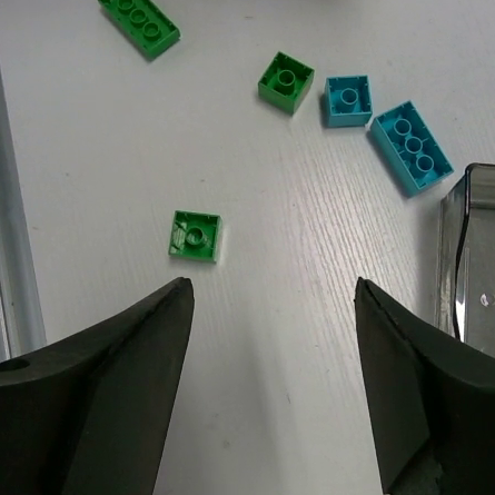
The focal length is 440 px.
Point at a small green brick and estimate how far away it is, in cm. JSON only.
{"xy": [196, 231], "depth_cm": 31.1}
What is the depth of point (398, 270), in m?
0.325
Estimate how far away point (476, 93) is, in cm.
35.4
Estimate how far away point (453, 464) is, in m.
0.066
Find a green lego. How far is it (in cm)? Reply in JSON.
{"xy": [285, 83], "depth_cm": 32.7}
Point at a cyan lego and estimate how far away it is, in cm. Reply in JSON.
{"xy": [406, 142], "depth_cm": 32.4}
